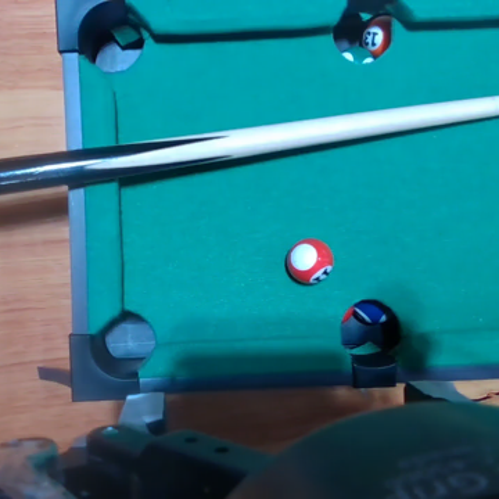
Width-wise, the pool ball located at (308, 258) comes in at 2.6cm.
The distance from the camera to the pool ball located at (308, 258) is 34.9cm.
